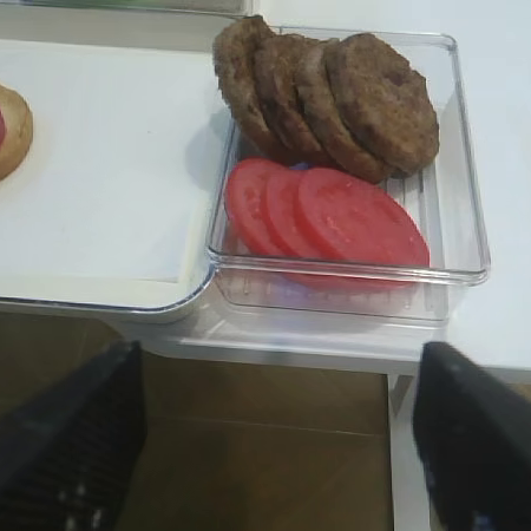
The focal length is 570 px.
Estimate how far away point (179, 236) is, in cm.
33.5
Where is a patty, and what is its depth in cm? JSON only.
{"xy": [386, 106], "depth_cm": 33.8}
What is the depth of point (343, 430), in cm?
112.2
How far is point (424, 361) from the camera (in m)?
0.11
